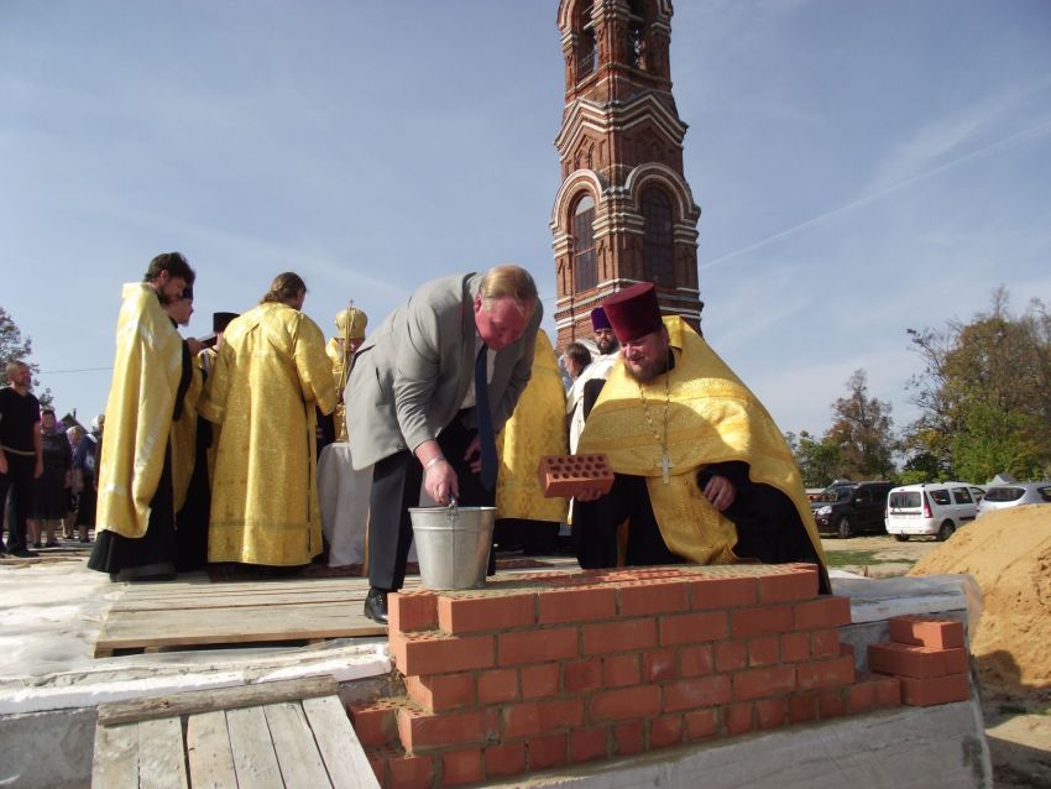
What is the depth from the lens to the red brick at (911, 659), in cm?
304.1
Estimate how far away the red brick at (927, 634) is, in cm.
307.4
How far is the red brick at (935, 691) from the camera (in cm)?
297.7
